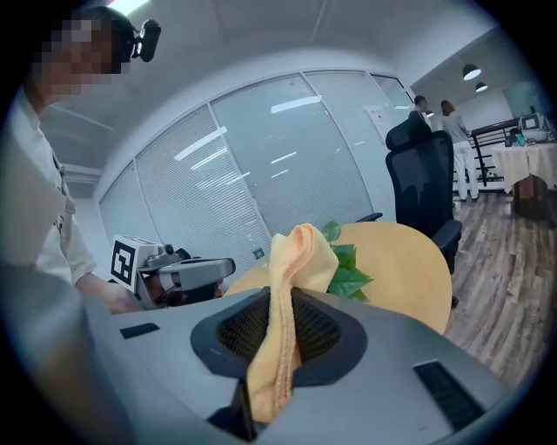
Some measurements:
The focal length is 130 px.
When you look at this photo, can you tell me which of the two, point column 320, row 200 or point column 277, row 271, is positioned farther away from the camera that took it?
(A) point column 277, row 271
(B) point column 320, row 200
B
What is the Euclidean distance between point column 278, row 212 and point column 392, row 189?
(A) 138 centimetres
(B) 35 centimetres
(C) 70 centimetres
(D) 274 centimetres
A
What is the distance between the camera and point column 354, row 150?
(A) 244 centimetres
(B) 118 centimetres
B
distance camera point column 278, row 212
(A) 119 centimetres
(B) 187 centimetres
A
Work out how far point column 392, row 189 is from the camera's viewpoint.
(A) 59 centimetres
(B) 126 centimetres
B
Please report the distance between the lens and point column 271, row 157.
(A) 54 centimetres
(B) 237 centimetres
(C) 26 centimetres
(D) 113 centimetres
D
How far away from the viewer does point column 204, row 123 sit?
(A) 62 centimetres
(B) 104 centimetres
B
